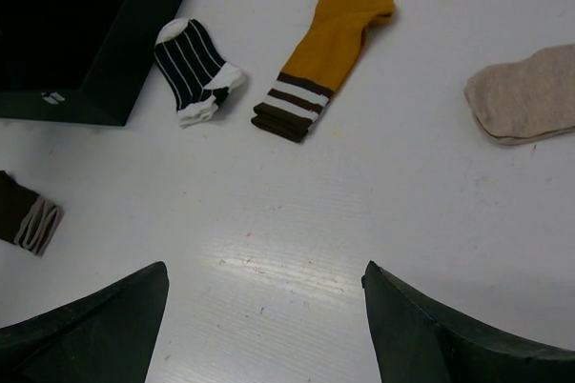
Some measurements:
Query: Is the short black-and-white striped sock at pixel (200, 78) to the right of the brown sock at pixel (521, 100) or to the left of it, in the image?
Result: Left
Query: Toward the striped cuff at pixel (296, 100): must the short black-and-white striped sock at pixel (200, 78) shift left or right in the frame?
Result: Right
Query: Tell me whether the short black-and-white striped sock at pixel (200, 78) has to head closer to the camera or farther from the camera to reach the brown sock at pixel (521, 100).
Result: Closer
